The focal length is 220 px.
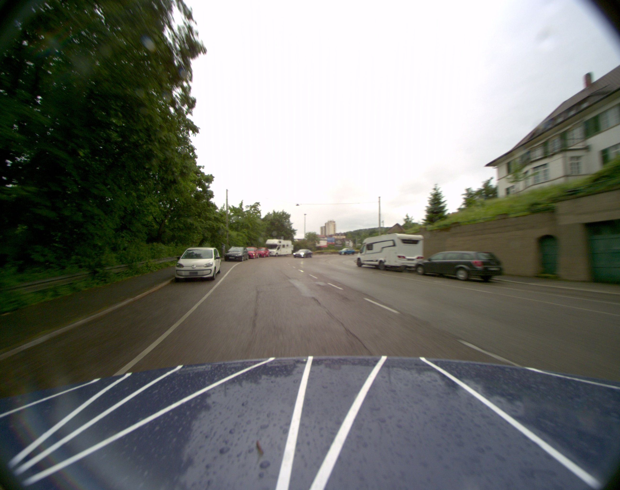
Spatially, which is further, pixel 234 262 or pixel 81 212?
pixel 234 262

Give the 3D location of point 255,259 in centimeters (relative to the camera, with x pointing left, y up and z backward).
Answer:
(691, -147, -2684)

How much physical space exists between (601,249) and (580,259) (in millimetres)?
753

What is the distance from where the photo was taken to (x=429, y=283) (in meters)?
10.0

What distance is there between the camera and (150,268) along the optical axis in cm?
1142

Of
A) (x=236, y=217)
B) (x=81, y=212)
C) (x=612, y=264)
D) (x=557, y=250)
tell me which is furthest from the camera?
(x=236, y=217)

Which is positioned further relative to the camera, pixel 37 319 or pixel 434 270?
pixel 434 270

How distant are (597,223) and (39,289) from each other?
68.0ft

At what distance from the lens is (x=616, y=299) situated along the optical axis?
6.71 m

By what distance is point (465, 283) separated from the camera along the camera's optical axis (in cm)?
1029

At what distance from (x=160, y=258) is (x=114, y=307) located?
803 centimetres

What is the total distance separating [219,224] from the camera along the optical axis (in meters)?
25.3

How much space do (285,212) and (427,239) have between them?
36.1m

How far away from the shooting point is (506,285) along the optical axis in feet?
32.8

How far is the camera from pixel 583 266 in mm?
10051

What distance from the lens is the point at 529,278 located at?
38.0 feet

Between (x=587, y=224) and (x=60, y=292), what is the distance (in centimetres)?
2043

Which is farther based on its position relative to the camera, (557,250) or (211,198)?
(211,198)

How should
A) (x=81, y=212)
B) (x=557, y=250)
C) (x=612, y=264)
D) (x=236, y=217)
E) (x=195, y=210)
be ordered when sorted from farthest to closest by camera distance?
(x=236, y=217) > (x=195, y=210) > (x=557, y=250) > (x=612, y=264) > (x=81, y=212)

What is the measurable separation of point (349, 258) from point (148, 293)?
108 feet

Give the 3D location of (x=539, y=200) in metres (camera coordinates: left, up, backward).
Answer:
(-13.37, 2.73, -12.74)

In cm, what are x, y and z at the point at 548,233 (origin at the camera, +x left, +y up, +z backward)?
(-1256, 73, -1152)

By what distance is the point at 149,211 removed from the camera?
1350cm
